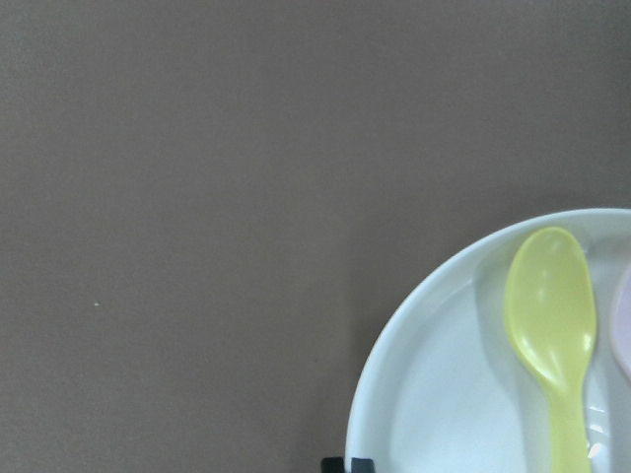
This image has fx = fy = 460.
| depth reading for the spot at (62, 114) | 18 cm. |
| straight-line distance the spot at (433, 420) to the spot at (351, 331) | 5 cm. |
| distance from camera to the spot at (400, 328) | 17 cm. |
